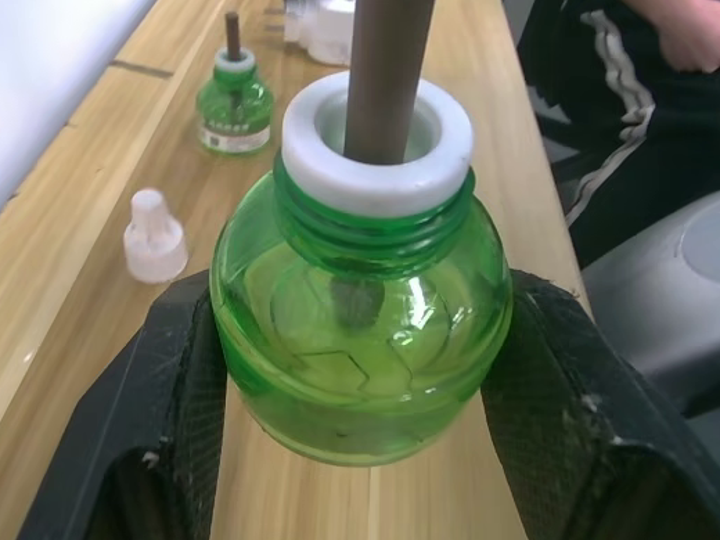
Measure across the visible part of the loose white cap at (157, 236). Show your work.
Real span ~ 2.5 cm
Edge pixels: (123, 236), (184, 236)
Apparent span = 184 - 123 = 61 px
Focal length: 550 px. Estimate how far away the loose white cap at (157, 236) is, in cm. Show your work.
Distance from the camera = focal length * real span / apparent span = 550 * 2.5 / 61 = 22.5 cm
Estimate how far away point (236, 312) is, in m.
0.074
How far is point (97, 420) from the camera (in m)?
0.061
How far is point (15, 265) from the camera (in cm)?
25.6
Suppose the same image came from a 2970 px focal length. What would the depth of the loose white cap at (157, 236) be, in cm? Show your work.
Distance from the camera = focal length * real span / apparent span = 2970 * 2.5 / 61 = 121.7 cm
